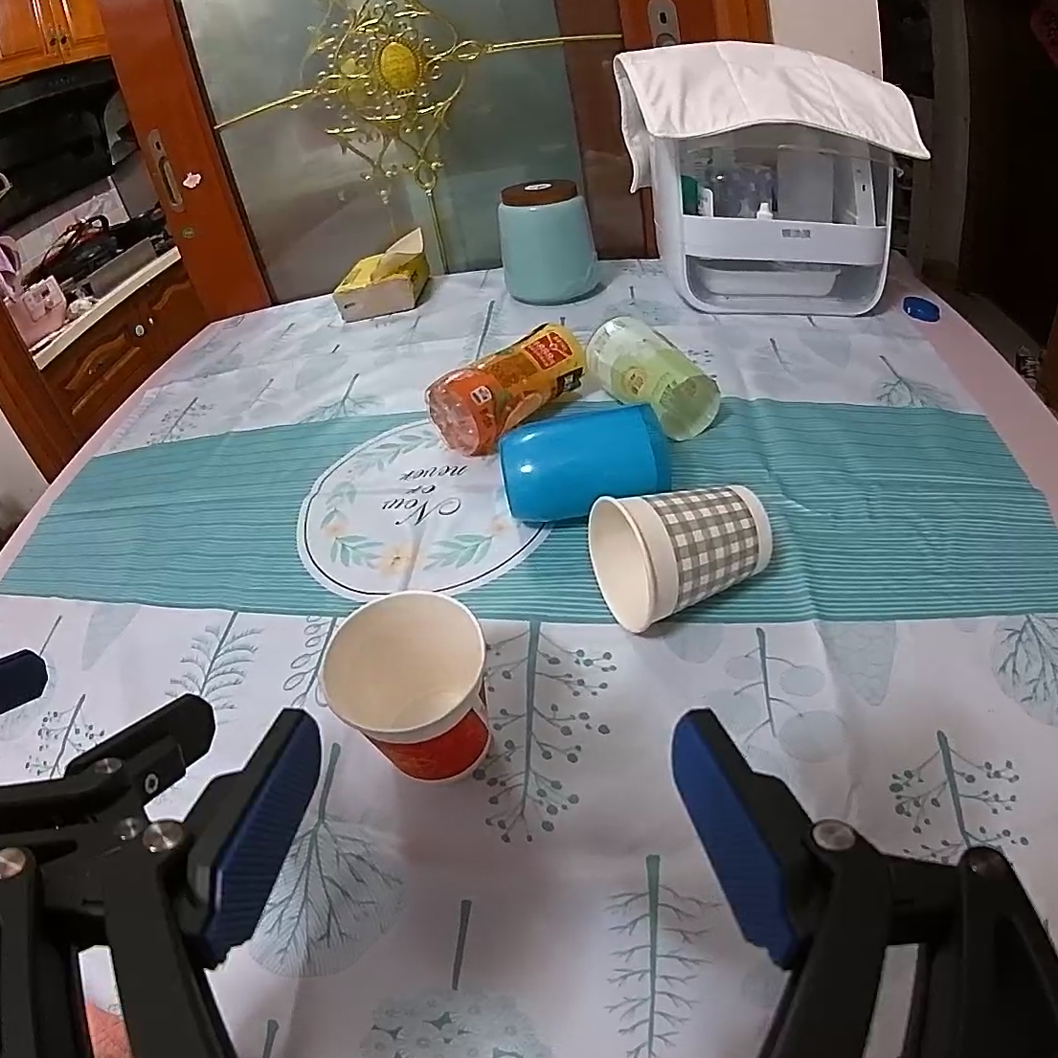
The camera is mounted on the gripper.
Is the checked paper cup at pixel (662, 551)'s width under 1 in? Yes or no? No.
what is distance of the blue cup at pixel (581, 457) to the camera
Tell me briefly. Looks like 13.6 in.
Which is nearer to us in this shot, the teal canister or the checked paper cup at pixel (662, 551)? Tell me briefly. The checked paper cup.
